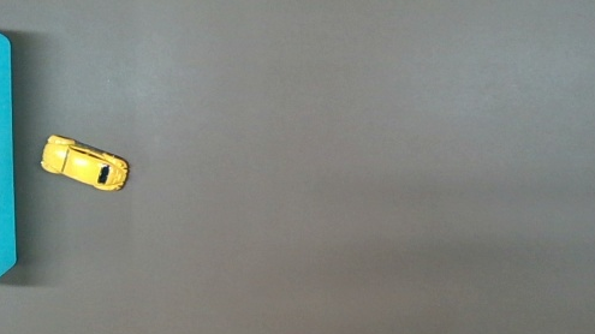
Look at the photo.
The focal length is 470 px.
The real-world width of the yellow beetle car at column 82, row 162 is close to 1.8 inches.
